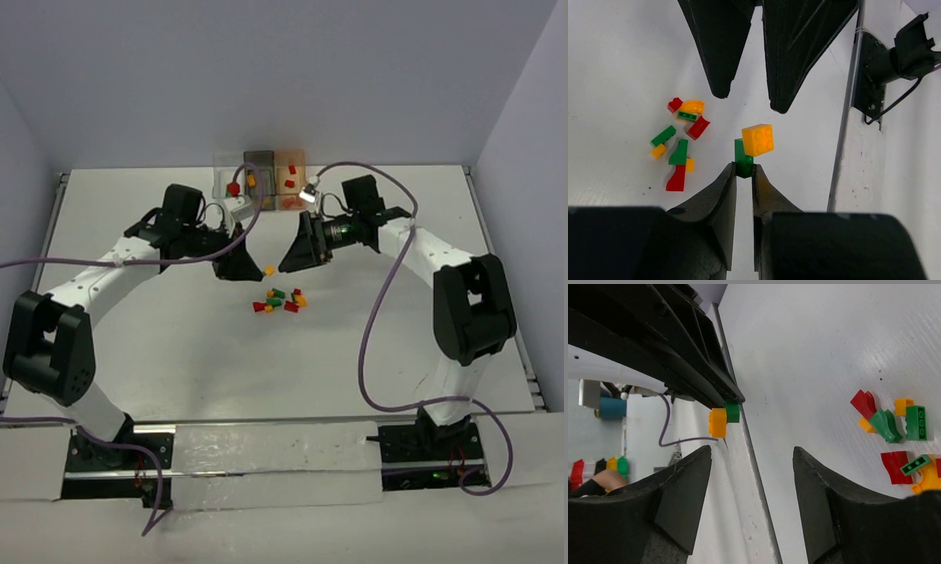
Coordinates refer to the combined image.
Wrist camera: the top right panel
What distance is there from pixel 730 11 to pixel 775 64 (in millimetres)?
72

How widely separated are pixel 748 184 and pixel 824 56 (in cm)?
30.2

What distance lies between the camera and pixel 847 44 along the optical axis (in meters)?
0.494

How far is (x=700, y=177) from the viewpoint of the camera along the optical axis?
300 millimetres

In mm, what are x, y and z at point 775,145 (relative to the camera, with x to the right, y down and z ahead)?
(35, 6, 362)

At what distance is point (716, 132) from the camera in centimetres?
32.1

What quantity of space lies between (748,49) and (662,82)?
0.497ft

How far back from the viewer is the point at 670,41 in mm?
313

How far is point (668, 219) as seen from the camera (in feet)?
0.134

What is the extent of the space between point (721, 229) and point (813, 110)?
1.190 feet

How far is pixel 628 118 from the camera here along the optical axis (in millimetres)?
273

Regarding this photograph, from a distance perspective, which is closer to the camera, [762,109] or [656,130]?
[656,130]

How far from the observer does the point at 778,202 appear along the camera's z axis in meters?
0.086

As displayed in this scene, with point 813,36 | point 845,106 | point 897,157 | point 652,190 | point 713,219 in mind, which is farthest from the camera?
point 897,157

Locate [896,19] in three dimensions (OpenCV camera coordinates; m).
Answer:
(0.376, -0.320, 0.592)

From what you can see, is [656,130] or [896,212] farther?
[896,212]

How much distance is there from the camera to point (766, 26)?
0.111 meters

